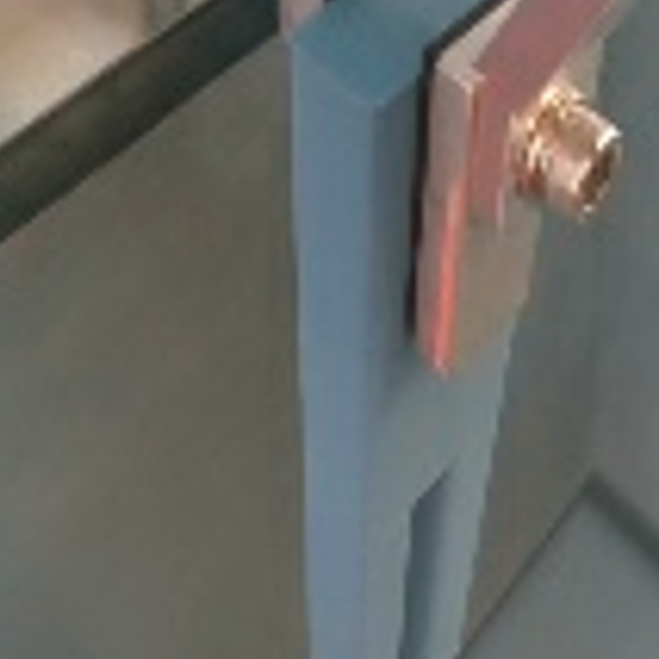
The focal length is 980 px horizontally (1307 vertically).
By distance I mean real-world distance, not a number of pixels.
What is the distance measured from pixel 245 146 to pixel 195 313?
5.2cm

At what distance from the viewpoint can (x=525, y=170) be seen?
113 millimetres

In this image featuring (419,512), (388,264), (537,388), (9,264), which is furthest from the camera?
(537,388)

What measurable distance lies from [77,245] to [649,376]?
0.269 metres

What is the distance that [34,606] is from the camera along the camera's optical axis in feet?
1.045

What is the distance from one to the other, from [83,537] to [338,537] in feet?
0.581

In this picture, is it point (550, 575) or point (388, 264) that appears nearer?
point (388, 264)

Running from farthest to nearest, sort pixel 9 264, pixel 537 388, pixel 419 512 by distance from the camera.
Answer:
1. pixel 537 388
2. pixel 9 264
3. pixel 419 512

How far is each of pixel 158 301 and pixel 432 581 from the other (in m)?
0.170

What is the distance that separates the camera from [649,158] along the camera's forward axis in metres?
0.468

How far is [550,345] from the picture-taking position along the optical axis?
1.482 ft

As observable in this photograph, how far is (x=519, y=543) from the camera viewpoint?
43.9 cm

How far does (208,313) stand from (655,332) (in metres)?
0.221

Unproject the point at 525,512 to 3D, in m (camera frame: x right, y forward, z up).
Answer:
(0.090, 0.441, -0.063)

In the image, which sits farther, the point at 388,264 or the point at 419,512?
the point at 419,512

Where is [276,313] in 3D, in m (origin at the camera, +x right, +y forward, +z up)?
(-0.020, 0.374, 0.004)

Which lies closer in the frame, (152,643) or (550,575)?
(152,643)

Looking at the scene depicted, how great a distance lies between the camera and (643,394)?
1.503ft

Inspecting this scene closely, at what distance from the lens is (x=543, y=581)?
1.462 ft

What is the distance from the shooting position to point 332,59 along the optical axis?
0.396 ft

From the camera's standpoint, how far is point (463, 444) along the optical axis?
18.1 cm

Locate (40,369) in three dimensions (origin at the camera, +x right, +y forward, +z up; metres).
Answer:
(-0.095, 0.324, -0.011)

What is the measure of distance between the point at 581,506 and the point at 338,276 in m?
0.359
